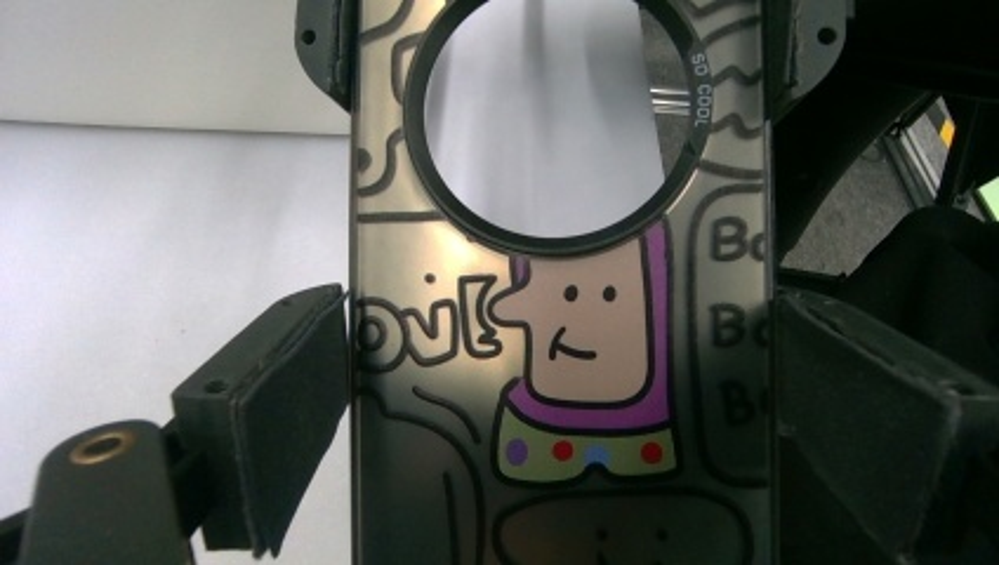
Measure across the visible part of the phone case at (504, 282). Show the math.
Actual size ≈ 7.3 cm
Endpoints: (352, 282), (769, 282)
Size in pixels = 769 − 352 = 417 px
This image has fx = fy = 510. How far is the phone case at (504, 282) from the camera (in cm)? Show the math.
Distance = focal length × actual size ÷ size in pixels = 510 × 7.3 ÷ 417 = 8.9 cm
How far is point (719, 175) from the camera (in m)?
0.087
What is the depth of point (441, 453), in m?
0.089
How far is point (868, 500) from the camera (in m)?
0.064
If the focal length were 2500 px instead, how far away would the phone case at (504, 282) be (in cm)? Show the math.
Distance = focal length × actual size ÷ size in pixels = 2500 × 7.3 ÷ 417 = 43.8 cm
